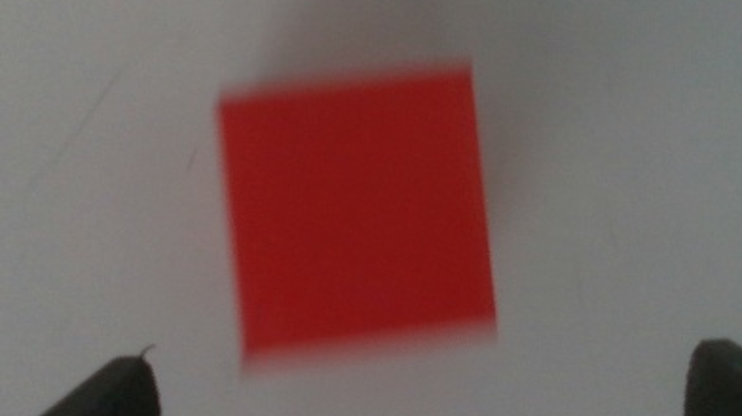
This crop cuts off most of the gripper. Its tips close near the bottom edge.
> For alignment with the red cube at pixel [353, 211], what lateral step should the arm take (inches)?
left: 0.5 inches
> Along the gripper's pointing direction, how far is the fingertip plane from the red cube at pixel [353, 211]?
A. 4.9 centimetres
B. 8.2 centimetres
A. 4.9 centimetres
